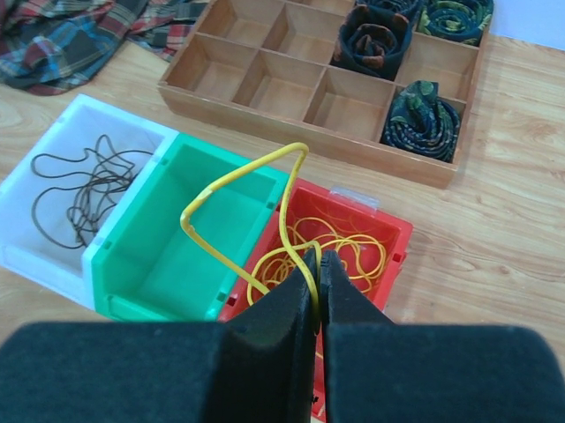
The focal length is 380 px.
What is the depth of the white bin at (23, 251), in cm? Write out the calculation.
True span ≈ 18.4 cm
Edges: (28, 278), (110, 105)
Span in pixels = √((110 − 28)² + (278 − 105)²) = 191 px
Distance from the camera = focal length × true span / span in pixels = 380 × 18.4 / 191 = 36.6 cm
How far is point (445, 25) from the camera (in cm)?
47.3
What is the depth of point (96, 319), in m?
0.378
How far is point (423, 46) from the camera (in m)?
0.468
